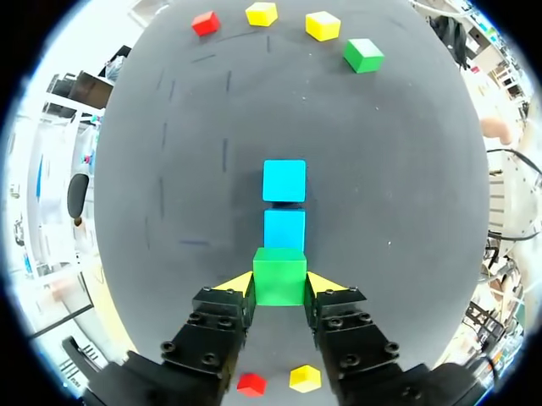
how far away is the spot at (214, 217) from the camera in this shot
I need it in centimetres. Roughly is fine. The spot at (214, 217) sits about 16 centimetres away.
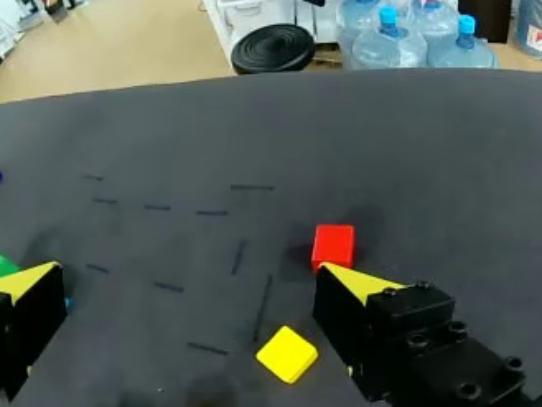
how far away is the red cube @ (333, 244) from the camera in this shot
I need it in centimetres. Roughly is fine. The red cube @ (333, 244) sits about 26 centimetres away.
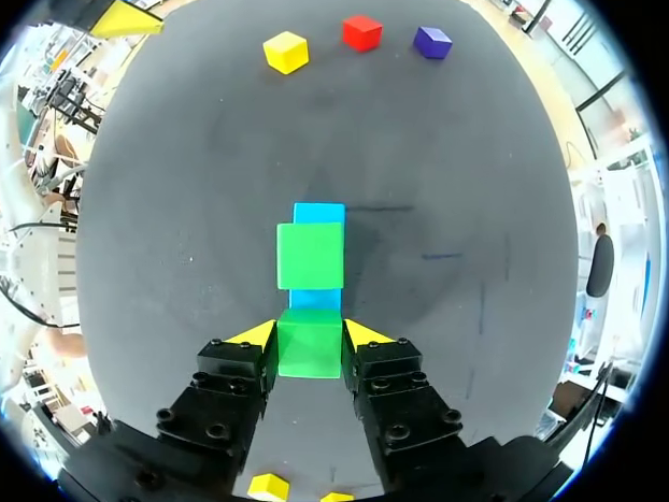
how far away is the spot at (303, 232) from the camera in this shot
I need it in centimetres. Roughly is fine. The spot at (303, 232) sits about 10 centimetres away.
